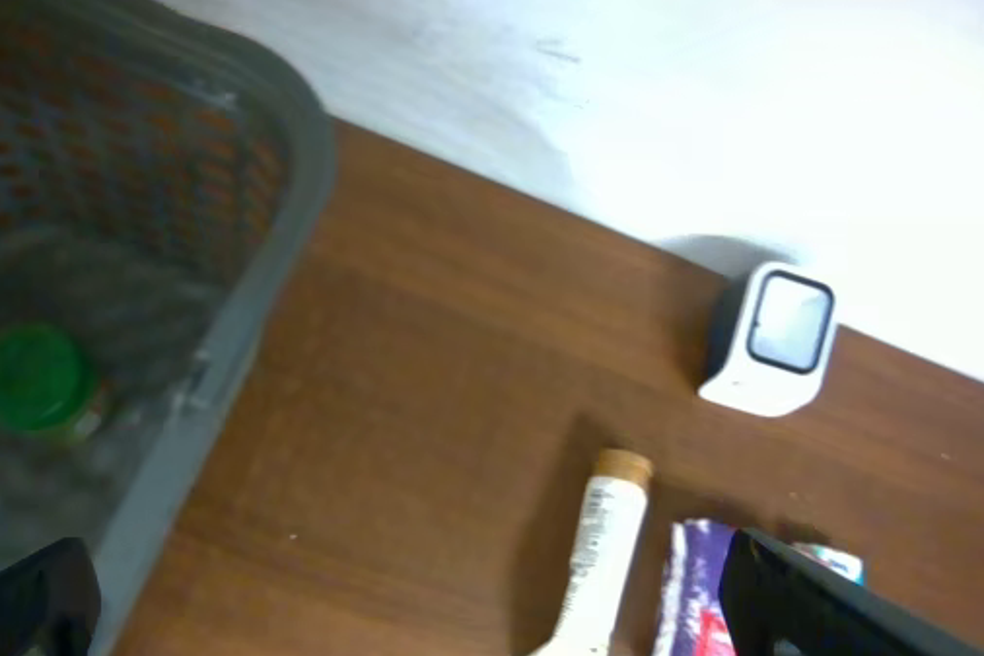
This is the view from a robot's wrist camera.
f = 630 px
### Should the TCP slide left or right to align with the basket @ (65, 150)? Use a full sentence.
Horizontally, the basket @ (65, 150) is offset from the gripper to the left.

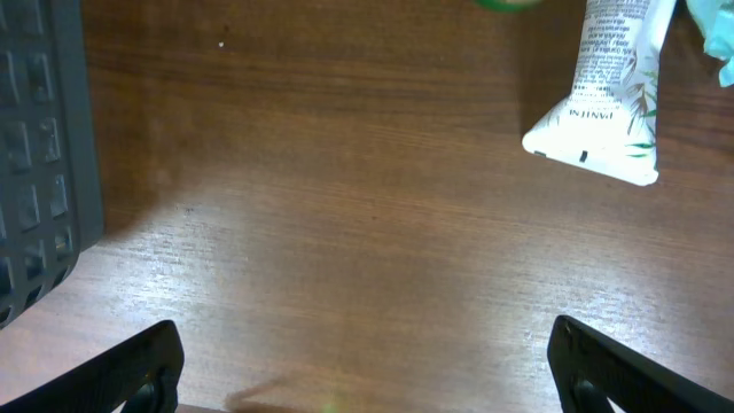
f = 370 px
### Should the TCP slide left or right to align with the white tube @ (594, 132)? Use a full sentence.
Horizontally, the white tube @ (594, 132) is offset from the gripper to the right.

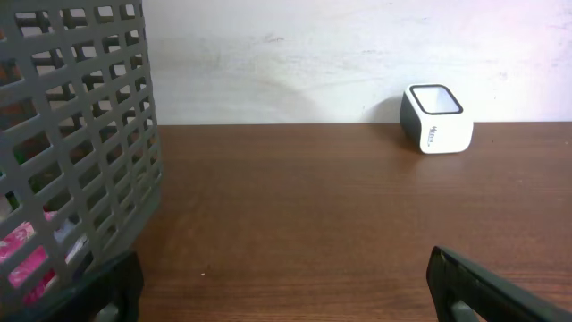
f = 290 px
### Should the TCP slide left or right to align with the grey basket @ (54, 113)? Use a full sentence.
Horizontally, the grey basket @ (54, 113) is offset from the gripper to the left.

